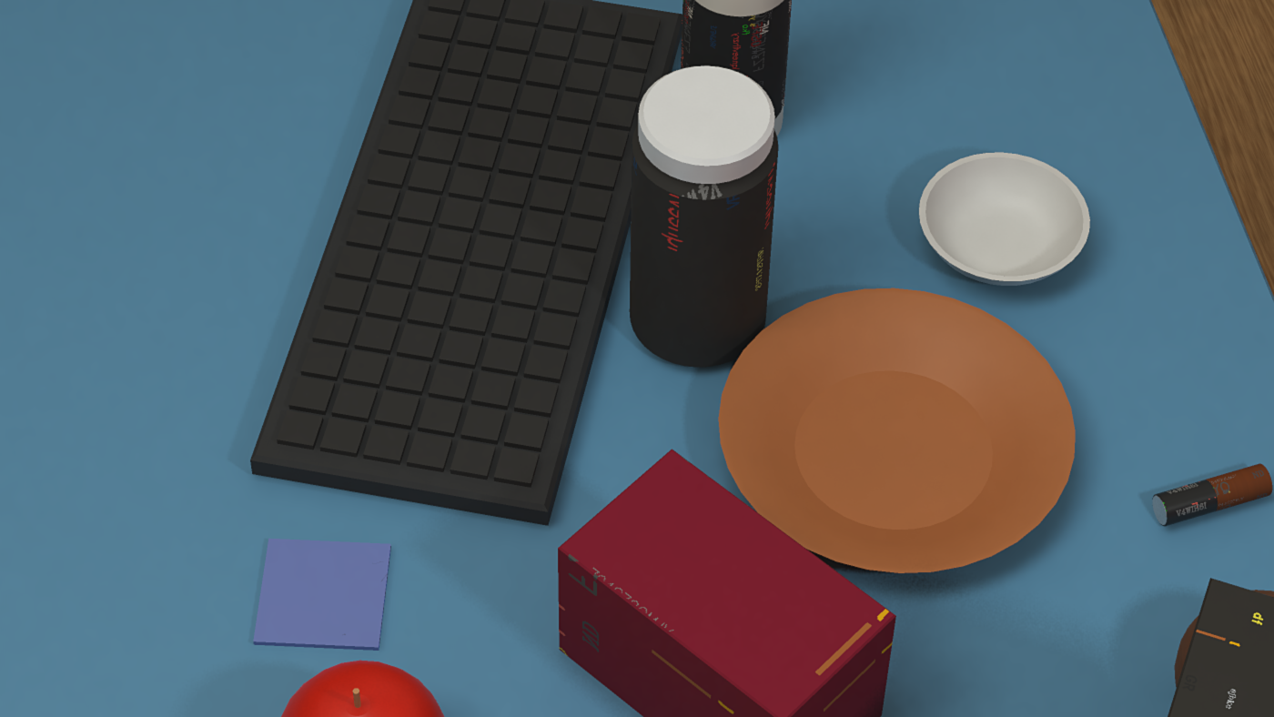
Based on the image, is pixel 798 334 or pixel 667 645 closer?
pixel 667 645

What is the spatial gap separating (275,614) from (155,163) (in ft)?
0.864

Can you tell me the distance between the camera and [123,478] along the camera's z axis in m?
1.277

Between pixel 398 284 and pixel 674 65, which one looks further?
pixel 674 65

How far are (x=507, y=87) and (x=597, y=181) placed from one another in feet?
0.238

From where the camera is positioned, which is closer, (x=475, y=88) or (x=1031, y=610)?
(x=1031, y=610)

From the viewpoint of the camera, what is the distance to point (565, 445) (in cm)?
127.5

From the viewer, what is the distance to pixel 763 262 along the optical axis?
4.196 ft

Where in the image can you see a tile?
(322, 594)

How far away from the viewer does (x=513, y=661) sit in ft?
4.007

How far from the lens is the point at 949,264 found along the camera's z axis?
4.371ft

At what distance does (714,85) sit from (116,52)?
0.347 meters

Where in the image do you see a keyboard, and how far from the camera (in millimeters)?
(471, 258), 1333 millimeters

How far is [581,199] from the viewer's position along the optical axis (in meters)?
1.356

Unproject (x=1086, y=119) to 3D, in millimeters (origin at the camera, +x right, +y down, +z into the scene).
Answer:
(214, -113, 1413)

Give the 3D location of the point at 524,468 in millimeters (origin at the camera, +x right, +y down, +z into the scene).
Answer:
(-48, 46, 1261)

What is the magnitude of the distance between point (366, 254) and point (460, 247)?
0.042 meters

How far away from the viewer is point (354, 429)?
1.273 m

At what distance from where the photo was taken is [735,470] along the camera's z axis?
1257 millimetres
